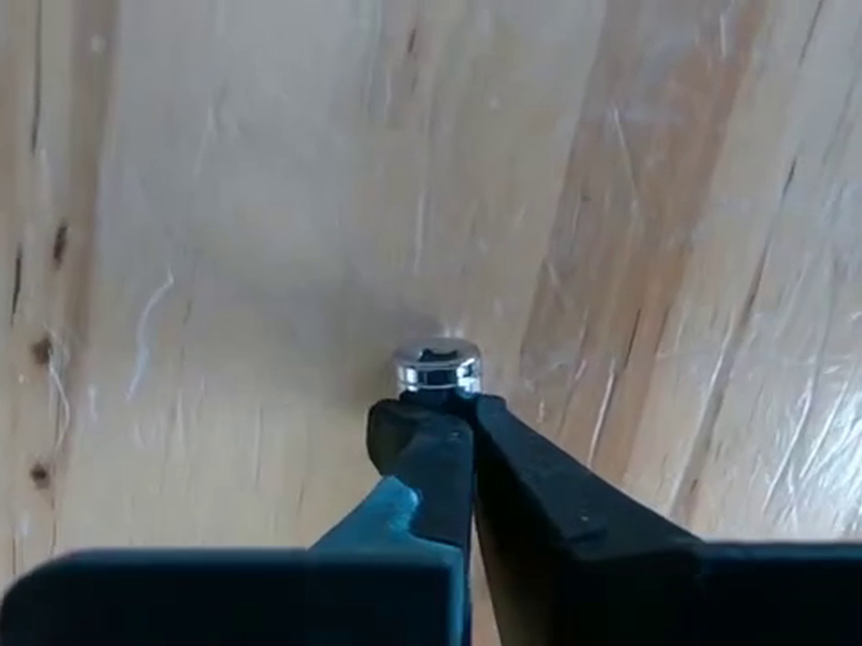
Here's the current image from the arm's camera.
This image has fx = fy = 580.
1. Let's figure out how wide the small silver socket is. (Unit: centimetres)
1.6 cm.
2. Range to the small silver socket (centimetres)?
10.5 cm.
